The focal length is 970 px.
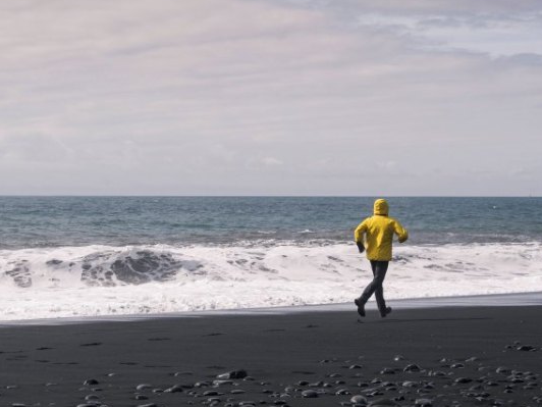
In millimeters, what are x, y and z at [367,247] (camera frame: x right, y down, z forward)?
(1714, 774, 17497)

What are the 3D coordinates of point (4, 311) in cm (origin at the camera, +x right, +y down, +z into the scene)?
(-524, 212, 1906)

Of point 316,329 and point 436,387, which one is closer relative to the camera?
point 436,387

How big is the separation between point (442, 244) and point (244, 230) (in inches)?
791

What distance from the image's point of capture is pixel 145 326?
16103 millimetres

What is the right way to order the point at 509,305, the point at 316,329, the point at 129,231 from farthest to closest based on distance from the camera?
the point at 129,231 → the point at 509,305 → the point at 316,329

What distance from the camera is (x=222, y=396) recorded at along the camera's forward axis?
949 centimetres

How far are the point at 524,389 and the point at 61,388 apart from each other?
4.64 metres

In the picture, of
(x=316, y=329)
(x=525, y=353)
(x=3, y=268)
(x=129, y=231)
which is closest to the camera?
(x=525, y=353)

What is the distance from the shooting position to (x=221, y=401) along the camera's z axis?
9165 millimetres

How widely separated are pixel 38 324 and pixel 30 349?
3363mm

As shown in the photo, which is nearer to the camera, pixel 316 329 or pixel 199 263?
pixel 316 329

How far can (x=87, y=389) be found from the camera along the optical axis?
32.9ft

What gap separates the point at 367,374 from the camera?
10.9 metres

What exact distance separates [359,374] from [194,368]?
1.98m

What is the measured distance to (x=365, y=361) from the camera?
12.0 meters

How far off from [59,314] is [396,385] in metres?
10.1

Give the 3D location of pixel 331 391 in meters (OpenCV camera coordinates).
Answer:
(0.58, 1.82, 9.64)

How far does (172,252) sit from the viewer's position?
1245 inches

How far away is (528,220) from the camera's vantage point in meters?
80.7

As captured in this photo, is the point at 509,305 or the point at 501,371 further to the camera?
the point at 509,305

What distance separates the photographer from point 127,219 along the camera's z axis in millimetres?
72379

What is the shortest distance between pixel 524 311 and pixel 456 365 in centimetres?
758
